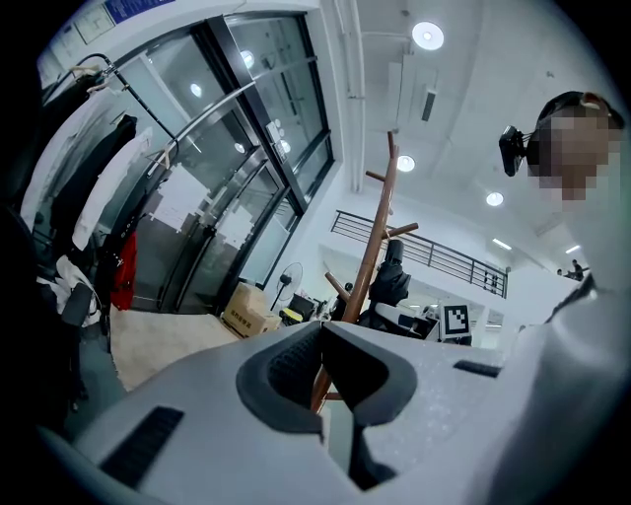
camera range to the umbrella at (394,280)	27.3 cm
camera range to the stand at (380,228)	35.4 cm
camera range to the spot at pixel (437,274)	330.5 cm
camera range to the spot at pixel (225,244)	178.9 cm
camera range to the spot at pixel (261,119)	138.7 cm
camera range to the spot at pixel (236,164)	148.4 cm
